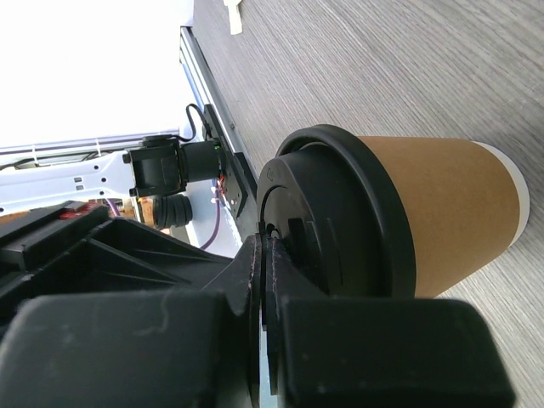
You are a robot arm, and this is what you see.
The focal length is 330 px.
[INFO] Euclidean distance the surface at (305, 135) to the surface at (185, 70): 646 millimeters.
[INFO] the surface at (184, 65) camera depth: 695 millimeters.
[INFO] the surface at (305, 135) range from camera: 125 millimeters.
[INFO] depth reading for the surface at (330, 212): 99 millimeters.
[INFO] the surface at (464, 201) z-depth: 115 millimeters.
